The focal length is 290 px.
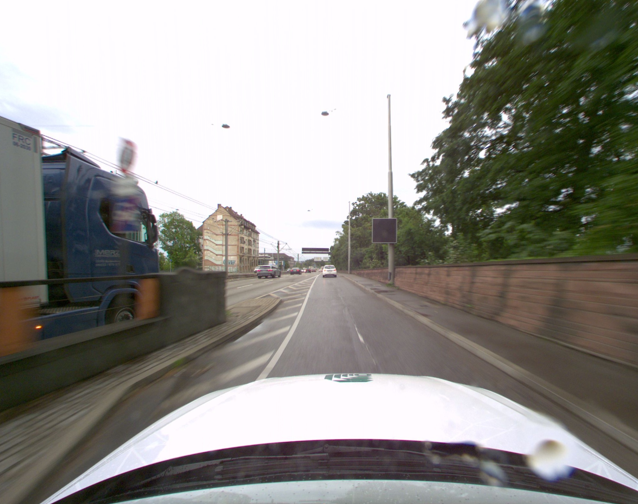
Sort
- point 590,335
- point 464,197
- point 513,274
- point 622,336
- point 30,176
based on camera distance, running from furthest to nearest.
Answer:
point 464,197, point 513,274, point 30,176, point 590,335, point 622,336

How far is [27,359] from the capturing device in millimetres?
3216

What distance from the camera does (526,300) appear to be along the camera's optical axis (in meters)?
5.34

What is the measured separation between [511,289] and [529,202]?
709cm

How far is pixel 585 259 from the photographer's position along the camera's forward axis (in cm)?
408

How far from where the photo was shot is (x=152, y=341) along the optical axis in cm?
498

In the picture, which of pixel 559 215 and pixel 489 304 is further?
pixel 559 215

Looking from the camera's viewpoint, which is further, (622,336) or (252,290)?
(252,290)

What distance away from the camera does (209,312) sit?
21.9ft

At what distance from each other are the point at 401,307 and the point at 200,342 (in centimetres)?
612

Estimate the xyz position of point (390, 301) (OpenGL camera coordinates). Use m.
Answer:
(2.75, -1.87, -10.62)

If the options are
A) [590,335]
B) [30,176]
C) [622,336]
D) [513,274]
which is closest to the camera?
[622,336]

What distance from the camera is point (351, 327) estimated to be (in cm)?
686

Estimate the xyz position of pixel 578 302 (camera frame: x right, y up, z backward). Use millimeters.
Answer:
(4125, -790, -4149)

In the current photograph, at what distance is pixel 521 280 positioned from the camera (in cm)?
556

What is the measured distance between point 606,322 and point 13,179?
916 cm

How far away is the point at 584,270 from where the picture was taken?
13.6 ft

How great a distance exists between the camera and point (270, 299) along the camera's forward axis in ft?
39.4

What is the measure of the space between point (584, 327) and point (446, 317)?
10.2ft

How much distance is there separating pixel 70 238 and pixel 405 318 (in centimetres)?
754

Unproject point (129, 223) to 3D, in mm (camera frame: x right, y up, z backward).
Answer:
(-3148, 456, -5171)

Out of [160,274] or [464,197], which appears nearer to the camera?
[160,274]

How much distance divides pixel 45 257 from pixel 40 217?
0.66m
